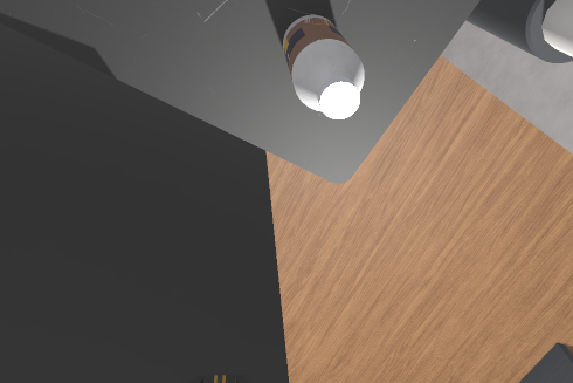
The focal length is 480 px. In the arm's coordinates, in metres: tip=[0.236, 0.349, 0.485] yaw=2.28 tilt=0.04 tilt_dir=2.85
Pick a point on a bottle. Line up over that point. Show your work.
Bottle: pixel (323, 67)
Going straight down, the gripper lands at: (237, 4)
Error right in the image: about 0.067 m
Error up in the image: about -0.025 m
Image right, in the arm's axes = (cos(yaw), sin(yaw)) = (cos(2.28), sin(2.28)) = (-0.651, 0.759)
Image up, in the arm's axes = (-sin(yaw), cos(yaw)) = (-0.759, -0.651)
Move = error right * image right + error up * image up = 0.067 * (-0.651, 0.759) + (-0.025) * (-0.759, -0.651) = (-0.025, 0.067) m
Target = tip + move = (0.236, 0.349) + (-0.025, 0.067) = (0.211, 0.416) m
Distance to move = sqrt((-0.025)^2 + 0.067^2) = 0.072 m
Lined up already (within 0.02 m)? 0.072 >= 0.02, so no
